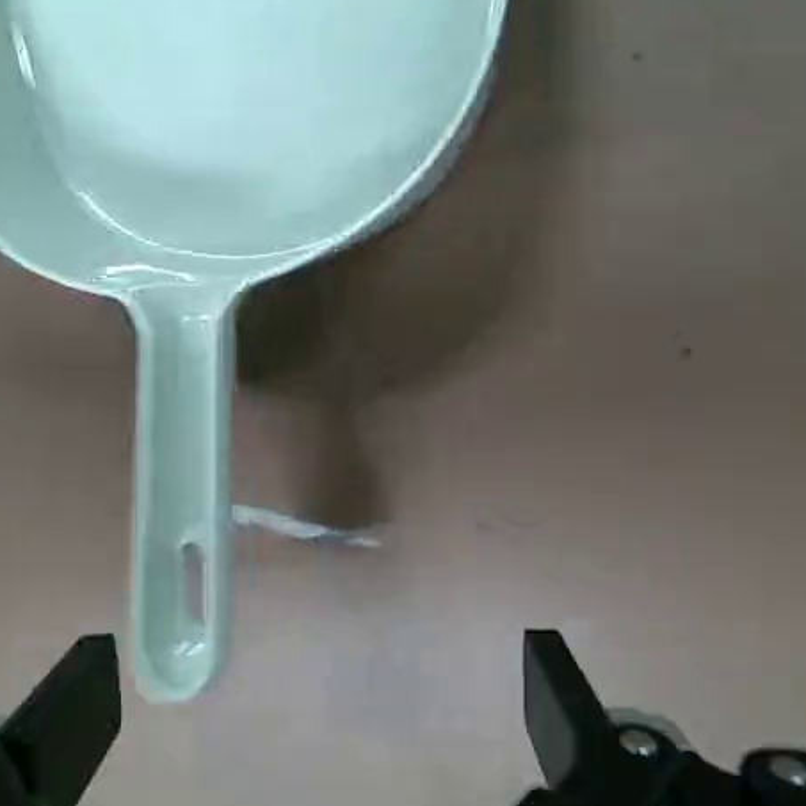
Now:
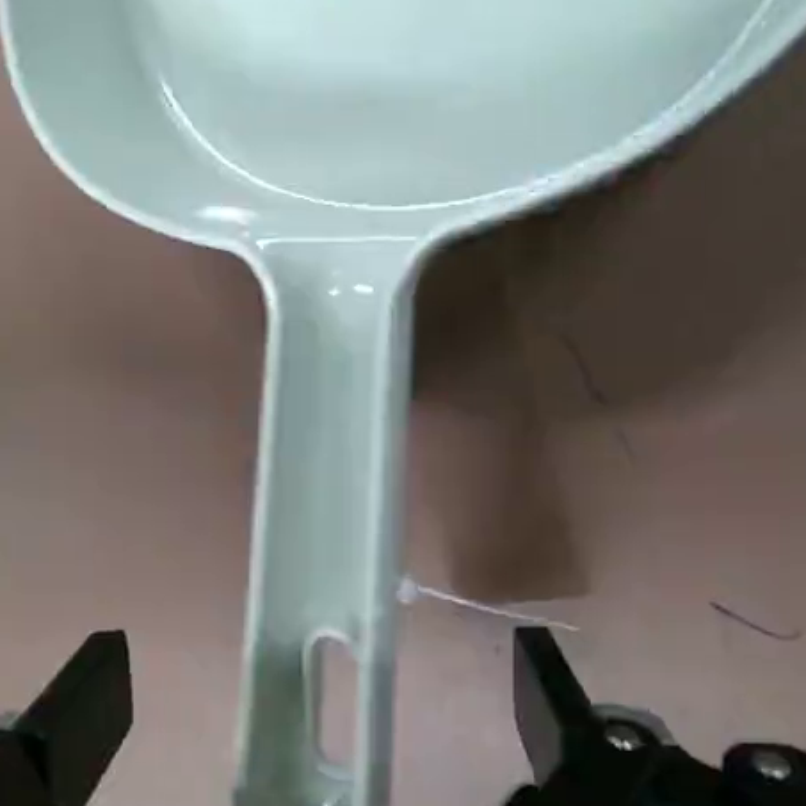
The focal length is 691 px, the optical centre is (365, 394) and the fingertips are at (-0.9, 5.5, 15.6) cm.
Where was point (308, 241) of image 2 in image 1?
[168, 285]
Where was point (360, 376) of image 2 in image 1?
[200, 377]
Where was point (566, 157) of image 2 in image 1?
[335, 224]
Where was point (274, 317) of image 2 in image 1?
[148, 337]
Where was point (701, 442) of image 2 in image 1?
[457, 407]
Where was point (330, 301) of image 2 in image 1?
[181, 327]
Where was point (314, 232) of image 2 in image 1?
[173, 278]
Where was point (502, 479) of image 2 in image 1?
[327, 442]
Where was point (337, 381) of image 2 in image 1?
[186, 381]
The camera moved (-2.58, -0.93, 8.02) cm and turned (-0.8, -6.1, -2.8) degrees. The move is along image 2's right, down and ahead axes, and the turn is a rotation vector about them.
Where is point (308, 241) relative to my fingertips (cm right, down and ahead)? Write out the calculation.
Same point in image 1: (168, 285)
Lens distortion: small
Without the rotation = (168, 285) rotated by (0.8, 6.1, 2.8) degrees = (251, 270)
Disparity in x = 251 - 308 = -57 px
Pixels from centre = 251 - 365 = -114 px
Depth = (focal length * move right - pixels from centre * move ahead) / disparity = (691 * (-2.58) - (-114) * 8.02) / (-57) = (-1782.78 - (-914.28)) / (-57) = -868.5 / (-57) = 15.2 cm
Right of the camera = (x - centre x) * depth / focal length = (308 - 365) * 15.2 / 691 = -1.3 cm
Down from the camera = (y - centre y) * depth / focal length = (241 - 394) * 15.2 / 691 = -3.4 cm
Offset = (right, down, depth) - fingertips = (-1.3, -3.4, 15.2) - (-0.9, 5.5, 15.6) = (-0.4, -8.9, -0.4) cm
Between the fingers? no
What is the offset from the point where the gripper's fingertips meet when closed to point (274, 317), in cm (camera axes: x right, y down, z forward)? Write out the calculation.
Same point in image 1: (148, 337)
Lens distortion: small
Without the rotation = (148, 337) rotated by (0.8, 6.1, 2.8) degrees = (229, 320)
Disparity in x = 229 - 274 = -45 px
Pixels from centre = 229 - 365 = -136 px
Depth = (focal length * move right - pixels from centre * move ahead) / disparity = (691 * (-2.58) - (-136) * 8.02) / (-45) = (-1782.78 - (-1090.72)) / (-45) = -692.06 / (-45) = 15.4 cm
Right of the camera = (x - centre x) * depth / focal length = (274 - 365) * 15.4 / 691 = -2.0 cm
Down from the camera = (y - centre y) * depth / focal length = (317 - 394) * 15.4 / 691 = -1.7 cm
Offset = (right, down, depth) - fingertips = (-2.0, -1.7, 15.4) - (-0.9, 5.5, 15.6) = (-1.1, -7.2, -0.2) cm
Between the fingers? no
